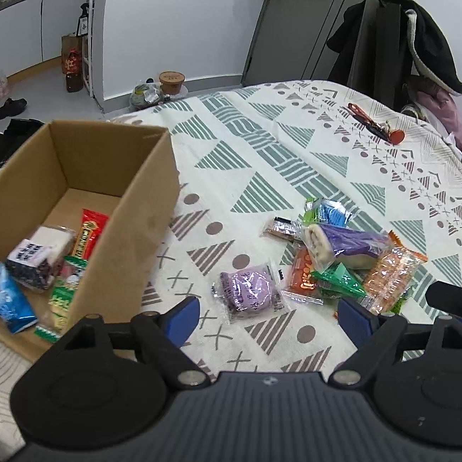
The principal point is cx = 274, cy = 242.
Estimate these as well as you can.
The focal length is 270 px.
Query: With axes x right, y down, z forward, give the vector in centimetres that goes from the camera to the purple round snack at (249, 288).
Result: -1.7, 4.2, 21.8
